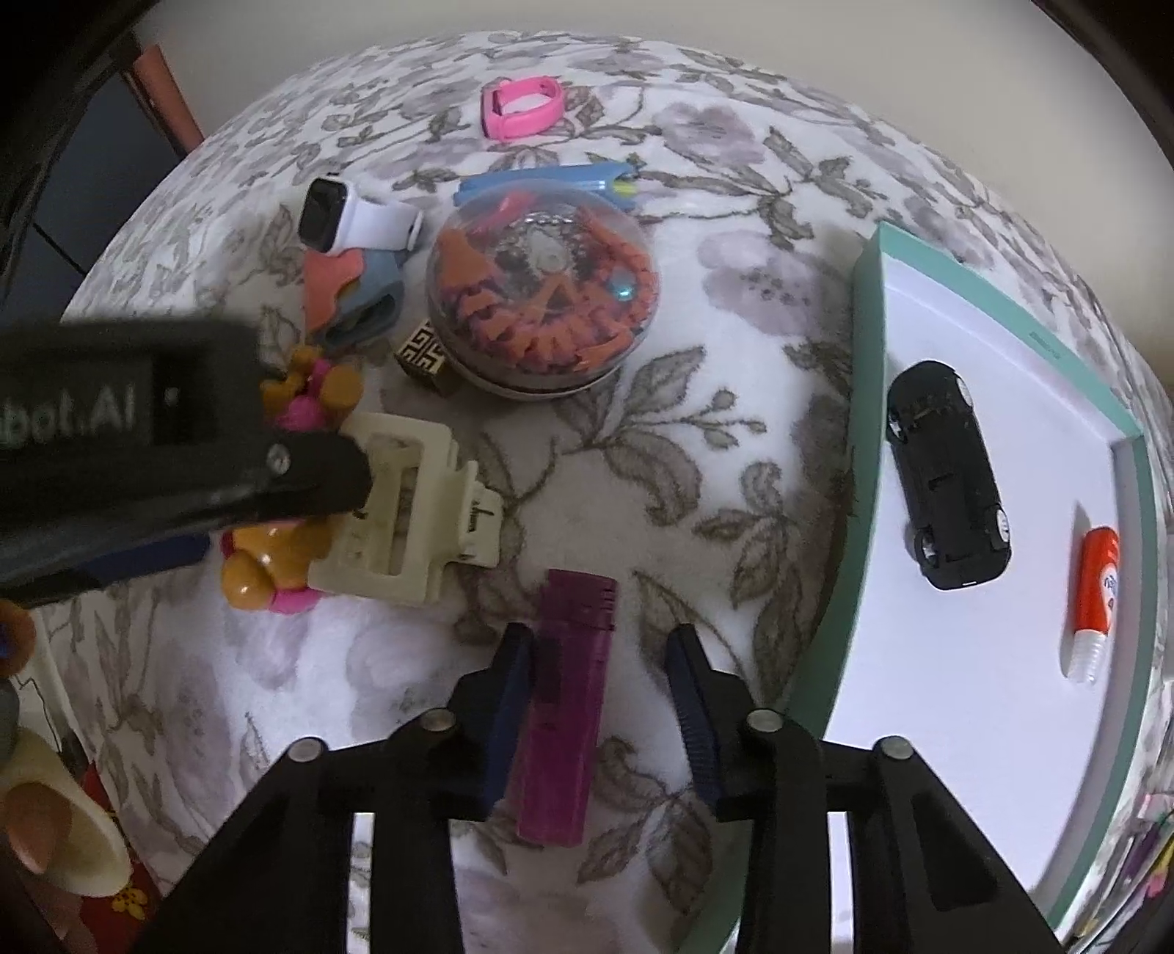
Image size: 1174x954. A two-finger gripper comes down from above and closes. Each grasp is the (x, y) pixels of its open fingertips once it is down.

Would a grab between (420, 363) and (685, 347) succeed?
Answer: Yes

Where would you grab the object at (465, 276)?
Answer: [[417, 332], [681, 285]]

